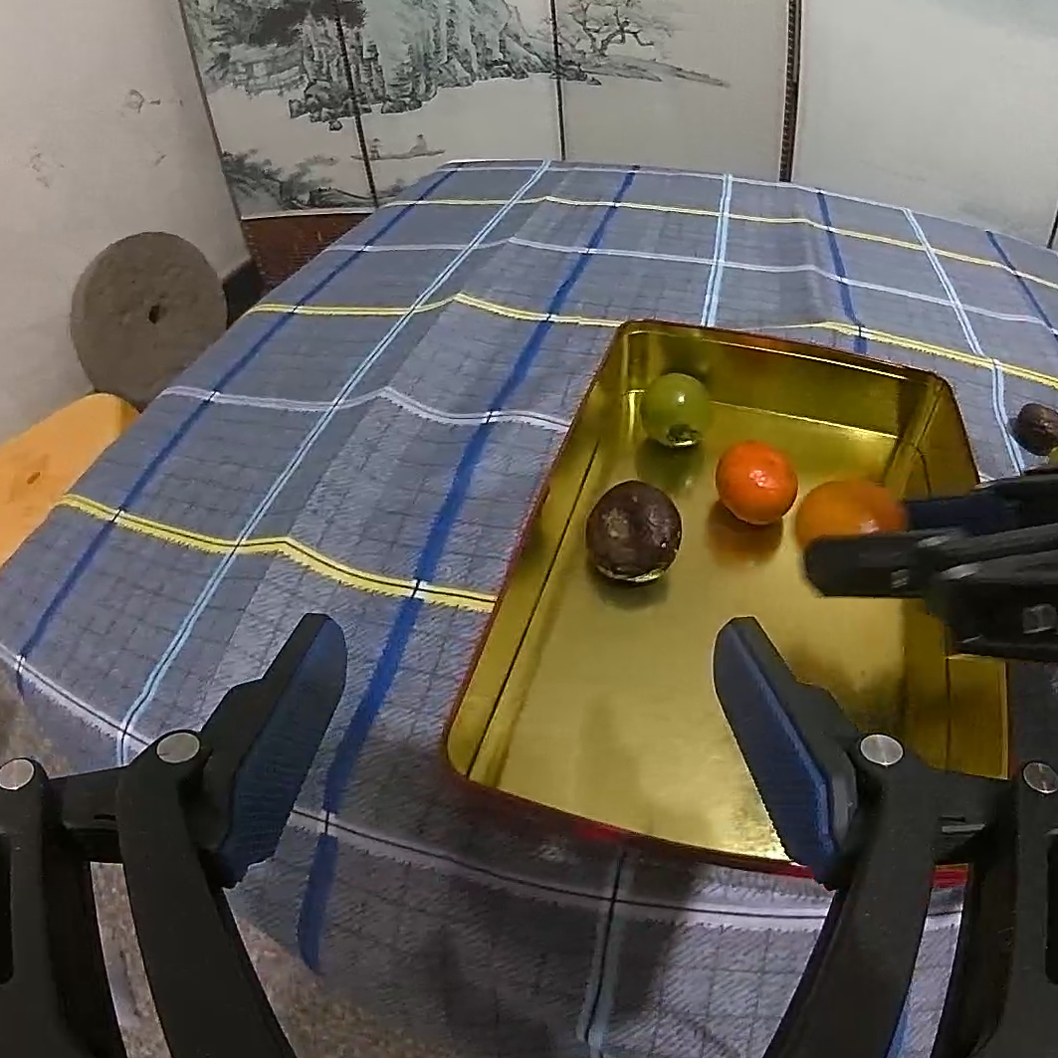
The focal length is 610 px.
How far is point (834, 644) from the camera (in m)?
0.22
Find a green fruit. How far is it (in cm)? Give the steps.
Position in the image: (676, 409)
Edges: (676, 372), (676, 446)
Span in pixels = 446 - 372 = 74 px
Physical span: about 3.5 cm
Depth = focal length * physical span / span in pixels = 610 * 3.5 / 74 = 28.9 cm
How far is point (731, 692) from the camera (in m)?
0.10
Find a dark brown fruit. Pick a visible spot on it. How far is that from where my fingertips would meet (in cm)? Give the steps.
Where the fingertips would meet: at (526, 620), depth: about 13.1 cm
Dark brown fruit: at (632, 530), depth: about 23.8 cm
Ahead = object depth - fingertip depth = 23.8 - 13.1 = 10.7 cm
Right of the fingertips: about 4.2 cm
Down from the fingertips: about -0.7 cm
Distance = sqrt(ahead^2 + right^2 + down^2) = sqrt(10.7^2 + 4.2^2 + (-0.7)^2) = 11.5 cm
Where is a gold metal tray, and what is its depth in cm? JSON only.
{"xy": [587, 710], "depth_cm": 21.2}
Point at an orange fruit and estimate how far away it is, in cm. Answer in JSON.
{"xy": [753, 476], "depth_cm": 24.9}
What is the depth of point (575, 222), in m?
0.52
